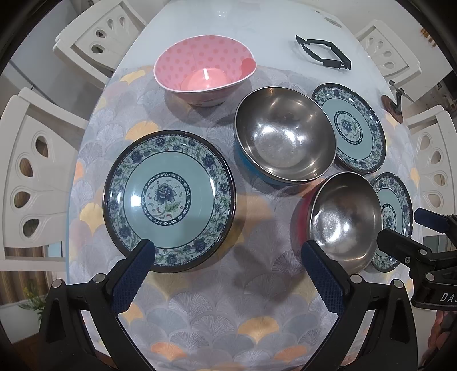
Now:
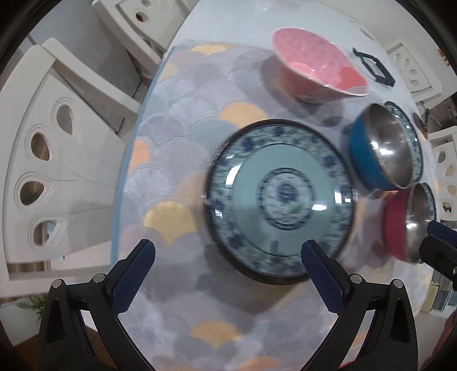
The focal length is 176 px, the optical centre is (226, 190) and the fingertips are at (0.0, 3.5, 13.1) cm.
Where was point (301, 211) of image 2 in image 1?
[176, 209]
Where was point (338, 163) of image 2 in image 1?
[217, 161]
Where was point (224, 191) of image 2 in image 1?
[118, 194]
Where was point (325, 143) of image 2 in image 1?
[203, 144]
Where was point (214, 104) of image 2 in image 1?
[124, 127]
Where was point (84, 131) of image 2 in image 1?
[56, 154]
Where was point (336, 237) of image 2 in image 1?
[212, 236]
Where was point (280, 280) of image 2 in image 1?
[159, 269]
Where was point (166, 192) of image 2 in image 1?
[90, 197]
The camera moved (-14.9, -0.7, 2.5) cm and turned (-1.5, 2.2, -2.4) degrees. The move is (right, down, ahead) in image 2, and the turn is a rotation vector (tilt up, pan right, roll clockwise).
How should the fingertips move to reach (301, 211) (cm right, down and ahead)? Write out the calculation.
In image 1: (176, 209)
Lens distortion: small
With the camera's turn undone = (176, 209) rotated by (1.5, -2.2, 2.4) degrees = (168, 202)
Parallax in x = 168 - 301 = -133 px
Pixels from centre = 168 - 226 = -58 px
Depth = (focal length · move right - pixels from centre · move ahead) / parallax = (176 · (-14.9) - (-58) · 2.5) / (-133) = (-2622.4 - (-145)) / (-133) = -2477.4 / (-133) = 18.6 cm
Right of the camera ≈ 8.5 cm
Down from the camera ≈ 2.4 cm
Offset = (right, down, depth) - fingertips = (8.5, 2.4, 18.6) - (0.0, 3.5, 13.1) = (8.5, -1.1, 5.5) cm
If I closed now, would that point be between the fingertips? no
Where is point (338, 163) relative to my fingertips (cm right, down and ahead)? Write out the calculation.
In image 1: (217, 161)
Lens distortion: too large to triangulate
Estimated depth ≈ 18.2 cm
Right of the camera ≈ 13.7 cm
Down from the camera ≈ -3.4 cm
Offset = (right, down, depth) - fingertips = (13.7, -3.4, 18.2) - (0.0, 3.5, 13.1) = (13.7, -6.9, 5.1) cm
If I closed now, would that point be between the fingertips? no
